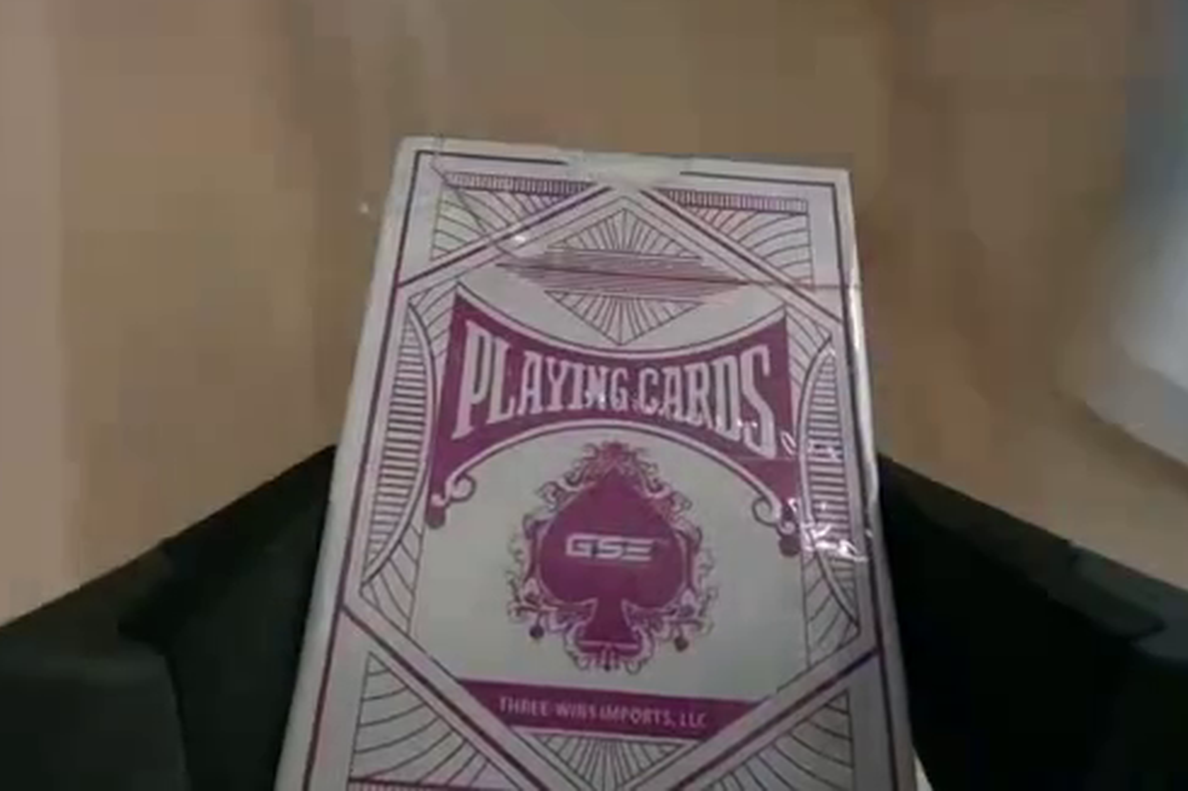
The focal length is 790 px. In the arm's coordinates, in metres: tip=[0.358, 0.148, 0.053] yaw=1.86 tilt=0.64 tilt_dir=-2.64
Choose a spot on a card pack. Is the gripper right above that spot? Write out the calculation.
Card pack: at (603, 535)
Going straight down, the gripper lands at: (617, 491)
Offset right in the picture ≈ 0.000 m
Offset up in the picture ≈ -0.007 m
Picture right, in the arm's axes = (cos(yaw), sin(yaw)) = (cos(1.86), sin(1.86)) = (-0.285, 0.958)
Picture up, in the arm's axes = (-sin(yaw), cos(yaw)) = (-0.958, -0.285)
Move = offset right × picture right + offset up × picture up = 0.000 × (-0.285, 0.958) + (-0.007) × (-0.958, -0.285) = (0.007, 0.002) m
Target = tip + move = (0.358, 0.148) + (0.007, 0.002) = (0.365, 0.150) m
Distance to move = √(0.007² + 0.002²) = 0.007 m
Lined up (within 0.02 m)? 0.007 < 0.02, so yes
